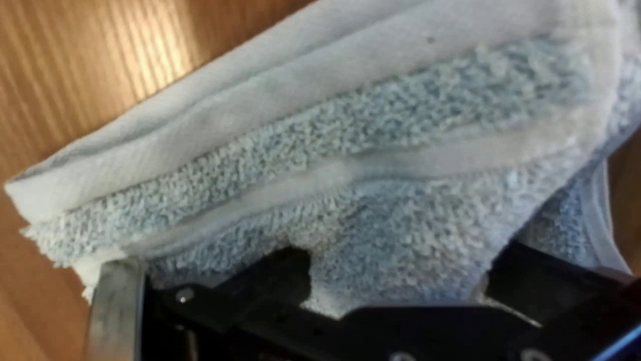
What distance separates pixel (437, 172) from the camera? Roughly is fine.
roughly 0.11 m
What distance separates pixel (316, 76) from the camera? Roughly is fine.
roughly 0.10 m
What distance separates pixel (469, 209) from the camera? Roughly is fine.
roughly 0.11 m
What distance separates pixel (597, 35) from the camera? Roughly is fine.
roughly 0.09 m
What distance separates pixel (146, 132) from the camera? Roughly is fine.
roughly 0.11 m
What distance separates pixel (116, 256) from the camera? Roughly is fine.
roughly 0.12 m
